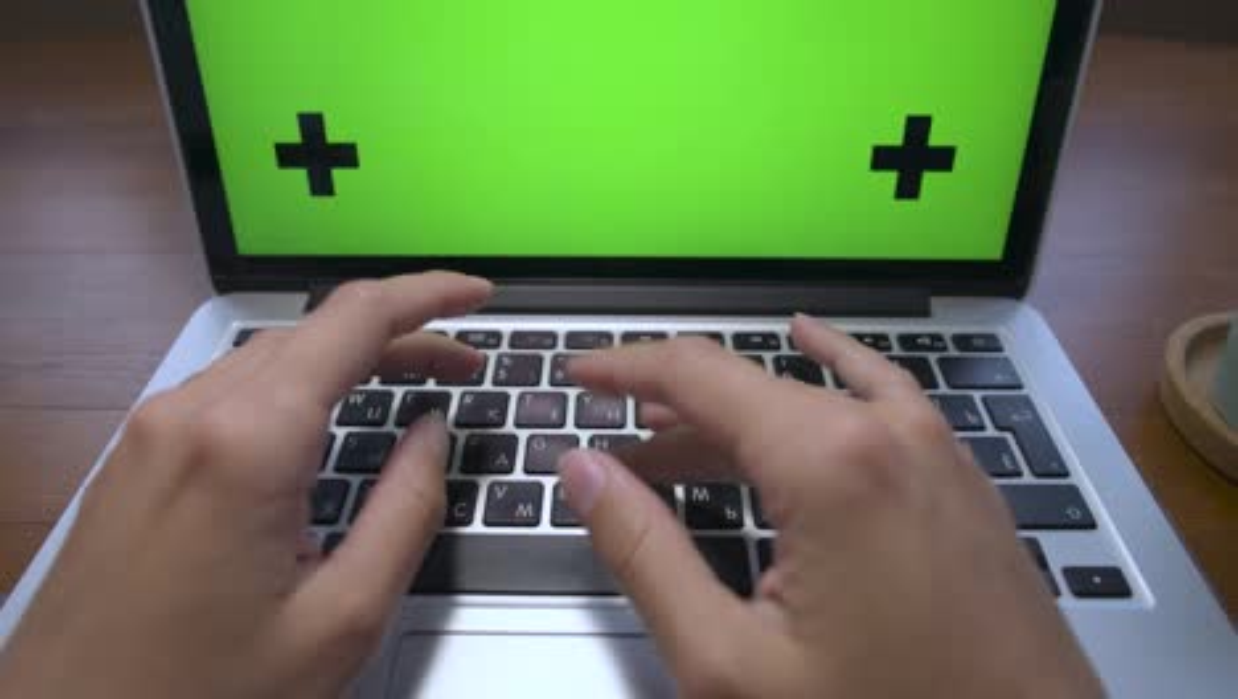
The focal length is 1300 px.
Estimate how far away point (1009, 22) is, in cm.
43.7
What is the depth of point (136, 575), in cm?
32.0
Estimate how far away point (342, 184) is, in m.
0.468
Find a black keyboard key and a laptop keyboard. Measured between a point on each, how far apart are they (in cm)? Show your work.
Black keyboard key: pixel (514, 567), depth: about 37.8 cm
Laptop keyboard: pixel (726, 520), depth: about 38.3 cm
Difference across the image: about 6.3 cm
Depth difference = 38.3 - 37.8 = 0.5 cm
Distance = sqrt(difference across the image^2 + depth difference^2) = sqrt(6.3^2 + 0.5^2) = 6.3 cm
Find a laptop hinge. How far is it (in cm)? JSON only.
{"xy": [699, 297], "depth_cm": 47.4}
